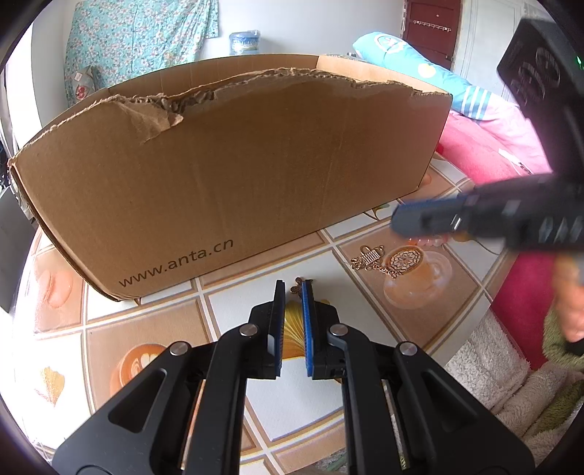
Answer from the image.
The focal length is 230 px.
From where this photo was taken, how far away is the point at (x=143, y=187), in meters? 0.076 m
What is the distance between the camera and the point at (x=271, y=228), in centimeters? 13.8 cm
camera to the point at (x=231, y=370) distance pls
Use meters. 0.058 m
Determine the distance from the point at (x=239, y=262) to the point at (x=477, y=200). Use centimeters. 14.9 cm
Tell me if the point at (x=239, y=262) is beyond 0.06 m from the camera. yes
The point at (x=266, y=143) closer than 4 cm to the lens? no
